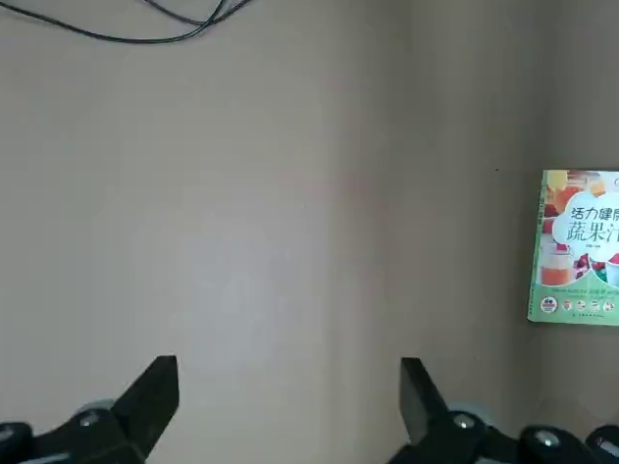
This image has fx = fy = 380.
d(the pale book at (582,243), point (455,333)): 24 cm
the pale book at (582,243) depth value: 59 cm
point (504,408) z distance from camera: 63 cm
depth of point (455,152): 58 cm
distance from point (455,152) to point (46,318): 69 cm
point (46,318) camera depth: 60 cm
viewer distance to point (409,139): 58 cm
